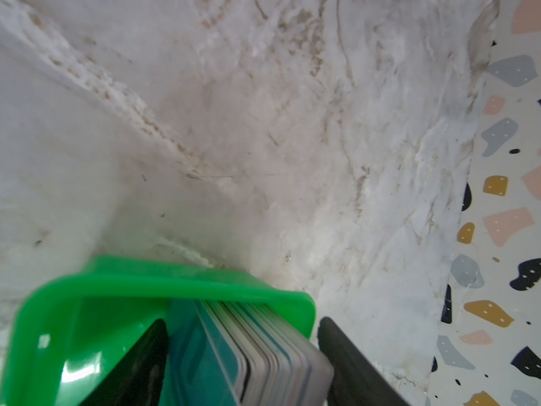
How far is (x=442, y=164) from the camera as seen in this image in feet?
0.745

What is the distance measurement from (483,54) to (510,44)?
9.2cm

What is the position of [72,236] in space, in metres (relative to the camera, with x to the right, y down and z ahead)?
(-0.075, 0.012, 0.078)

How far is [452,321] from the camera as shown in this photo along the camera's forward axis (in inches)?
13.61

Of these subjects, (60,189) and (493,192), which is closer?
(60,189)

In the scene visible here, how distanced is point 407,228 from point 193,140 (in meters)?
0.197

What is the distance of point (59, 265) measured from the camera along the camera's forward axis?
0.077 meters

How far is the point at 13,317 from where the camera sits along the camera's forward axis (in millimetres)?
72

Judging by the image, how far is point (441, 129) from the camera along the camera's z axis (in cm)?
21.5

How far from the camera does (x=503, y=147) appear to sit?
29.3cm

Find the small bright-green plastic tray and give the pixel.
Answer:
(135,281)

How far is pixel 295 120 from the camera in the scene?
0.127 metres

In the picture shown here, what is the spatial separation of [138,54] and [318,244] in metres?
0.134

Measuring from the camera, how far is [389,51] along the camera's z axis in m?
0.160

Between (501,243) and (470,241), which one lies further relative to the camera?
(470,241)

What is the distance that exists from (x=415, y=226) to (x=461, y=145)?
0.299 ft

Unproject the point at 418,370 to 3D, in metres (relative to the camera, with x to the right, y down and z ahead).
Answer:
(0.164, 0.177, 0.279)

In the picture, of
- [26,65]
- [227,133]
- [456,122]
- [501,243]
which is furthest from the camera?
[501,243]
